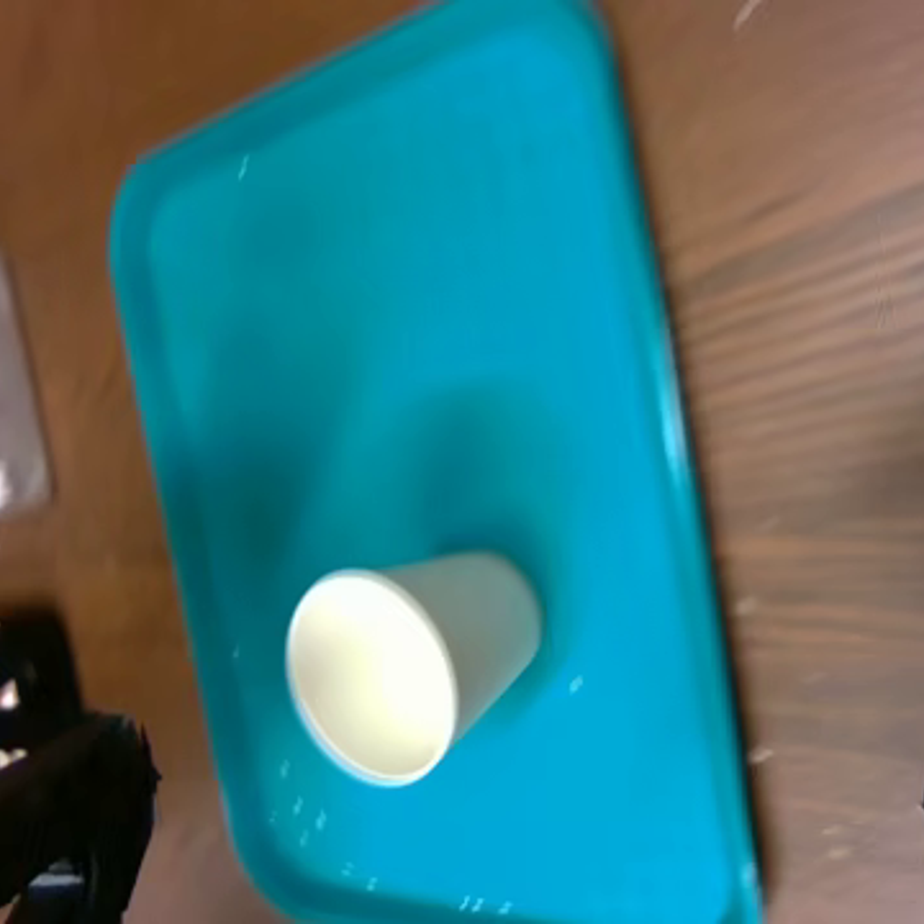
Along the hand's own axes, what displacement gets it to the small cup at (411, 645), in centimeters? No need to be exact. Left: 5 centimetres, down: 11 centimetres, forward: 17 centimetres.
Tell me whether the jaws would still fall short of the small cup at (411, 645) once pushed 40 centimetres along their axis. No.
